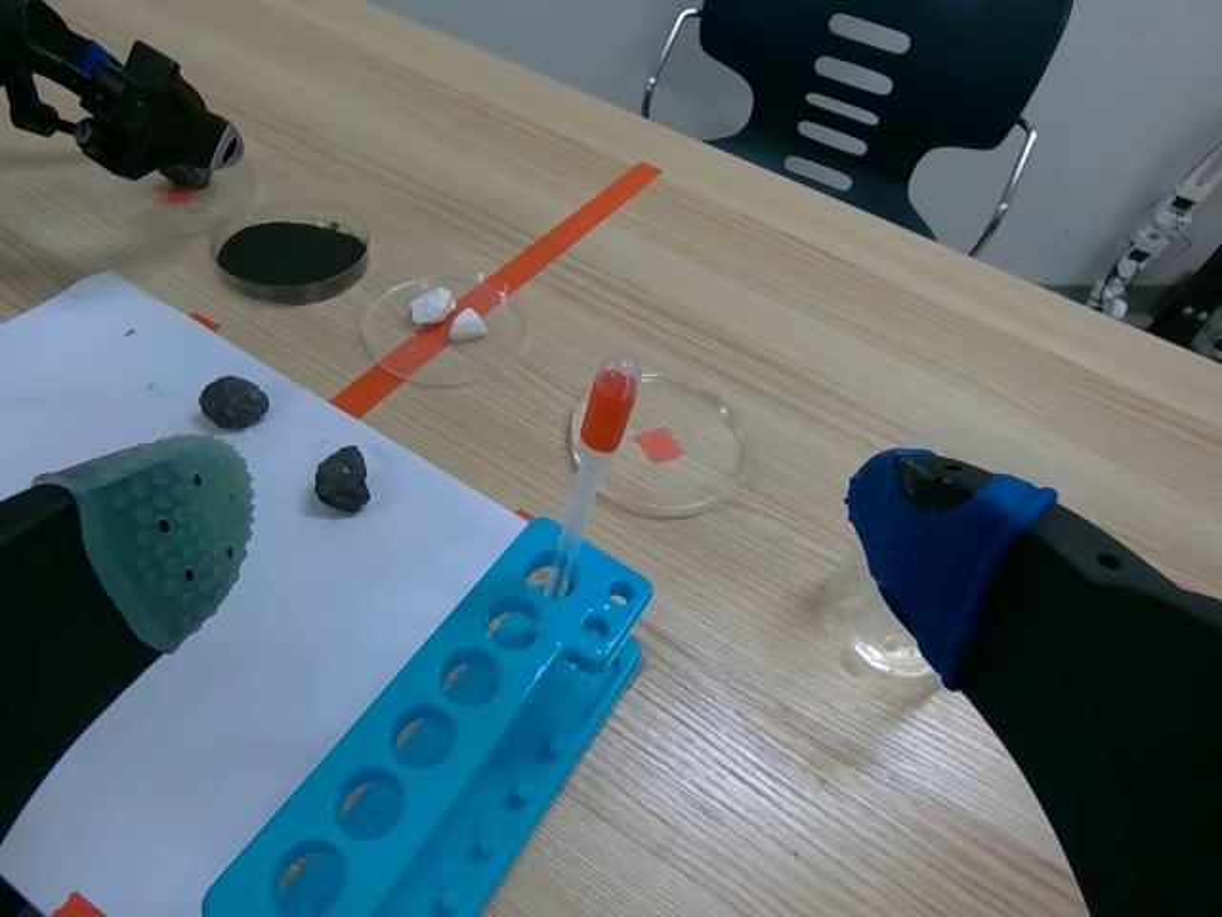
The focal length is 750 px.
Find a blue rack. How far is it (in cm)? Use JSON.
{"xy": [409, 822], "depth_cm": 20.4}
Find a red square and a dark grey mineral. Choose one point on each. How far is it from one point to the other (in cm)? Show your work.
Red square: pixel (659, 444), depth ≈ 39.5 cm
Dark grey mineral: pixel (340, 472), depth ≈ 33.5 cm
Difference across the image ≈ 14.7 cm
Depth difference = 39.5 - 33.5 = 6.0 cm
Straight-line distance = √(difference across the image² + depth difference²) = √(14.7² + 6.0²) = 15.9 cm
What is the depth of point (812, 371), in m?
0.448
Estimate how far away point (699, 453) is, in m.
0.395
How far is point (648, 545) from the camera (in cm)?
35.5
